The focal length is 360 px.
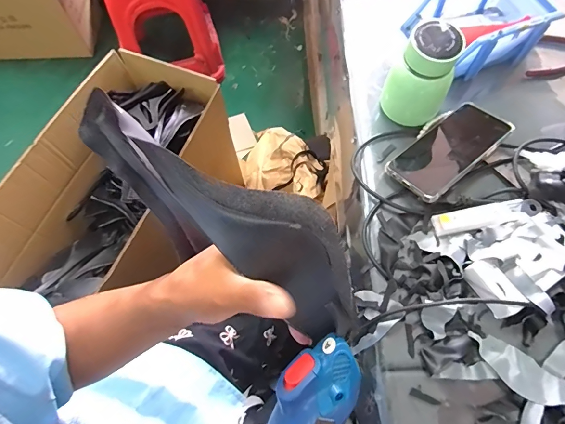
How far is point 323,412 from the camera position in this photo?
22.3 centimetres

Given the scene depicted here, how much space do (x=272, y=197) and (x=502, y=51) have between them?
50.9 centimetres

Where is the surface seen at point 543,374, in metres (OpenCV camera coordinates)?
(0.275, 0.171, 0.384)

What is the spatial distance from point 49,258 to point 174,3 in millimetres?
990

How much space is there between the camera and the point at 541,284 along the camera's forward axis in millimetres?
394

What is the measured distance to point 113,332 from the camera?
301 millimetres

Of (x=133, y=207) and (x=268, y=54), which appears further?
(x=268, y=54)

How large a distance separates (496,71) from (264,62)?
1316mm

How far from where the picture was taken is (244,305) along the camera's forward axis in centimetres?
21.5

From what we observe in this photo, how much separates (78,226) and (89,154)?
0.21 metres

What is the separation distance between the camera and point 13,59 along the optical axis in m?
1.78

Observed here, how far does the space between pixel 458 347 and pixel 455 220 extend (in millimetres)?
145

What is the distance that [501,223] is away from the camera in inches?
17.02

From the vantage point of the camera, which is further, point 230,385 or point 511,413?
point 230,385

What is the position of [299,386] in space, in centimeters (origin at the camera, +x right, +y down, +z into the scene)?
(1.0, 10.6, 22.1)

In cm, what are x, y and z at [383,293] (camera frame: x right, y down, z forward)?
(11.7, 9.4, 42.2)

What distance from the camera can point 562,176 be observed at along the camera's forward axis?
16.76 inches

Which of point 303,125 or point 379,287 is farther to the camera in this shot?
point 303,125

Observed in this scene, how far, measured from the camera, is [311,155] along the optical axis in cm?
110.9

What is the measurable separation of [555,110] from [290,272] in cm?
56.4

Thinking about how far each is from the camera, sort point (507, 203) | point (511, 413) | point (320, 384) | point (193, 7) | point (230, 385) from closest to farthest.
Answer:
point (320, 384)
point (511, 413)
point (507, 203)
point (230, 385)
point (193, 7)

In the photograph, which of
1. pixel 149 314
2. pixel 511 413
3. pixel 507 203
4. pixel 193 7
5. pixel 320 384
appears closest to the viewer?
pixel 320 384

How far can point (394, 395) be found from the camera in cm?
38.6
